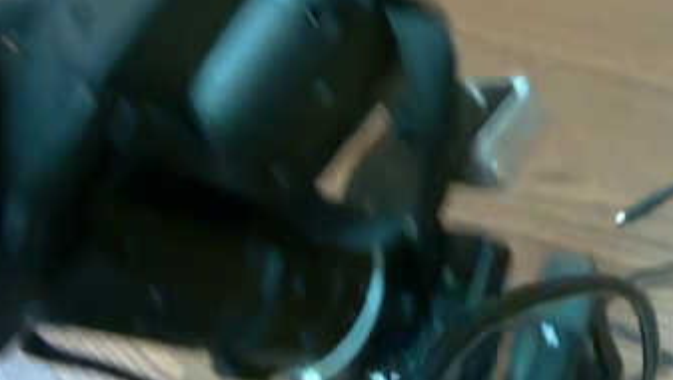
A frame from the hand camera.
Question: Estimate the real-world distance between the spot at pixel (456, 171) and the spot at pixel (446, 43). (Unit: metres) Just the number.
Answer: 0.092

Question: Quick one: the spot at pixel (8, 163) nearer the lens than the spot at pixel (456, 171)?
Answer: yes

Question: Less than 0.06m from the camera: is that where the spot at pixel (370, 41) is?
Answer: no

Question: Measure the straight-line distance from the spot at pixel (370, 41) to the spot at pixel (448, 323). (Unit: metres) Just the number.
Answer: 0.104

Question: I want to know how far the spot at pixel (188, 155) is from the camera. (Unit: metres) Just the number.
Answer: 0.145

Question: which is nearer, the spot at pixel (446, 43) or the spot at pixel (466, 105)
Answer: spot at pixel (446, 43)

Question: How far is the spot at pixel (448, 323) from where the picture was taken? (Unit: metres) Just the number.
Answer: 0.204

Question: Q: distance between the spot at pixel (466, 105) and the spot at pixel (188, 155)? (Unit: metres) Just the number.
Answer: 0.117

